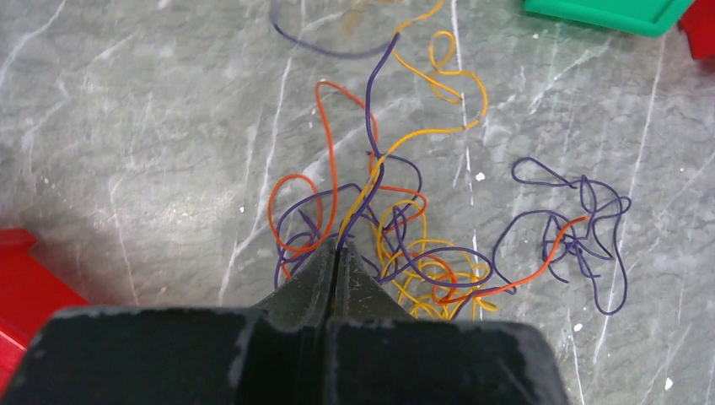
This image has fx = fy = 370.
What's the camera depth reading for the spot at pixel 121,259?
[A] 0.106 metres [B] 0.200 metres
[B]
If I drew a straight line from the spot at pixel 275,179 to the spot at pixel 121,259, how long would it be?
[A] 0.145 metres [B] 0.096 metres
[B]
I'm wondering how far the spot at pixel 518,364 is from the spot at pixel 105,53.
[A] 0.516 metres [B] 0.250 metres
[B]
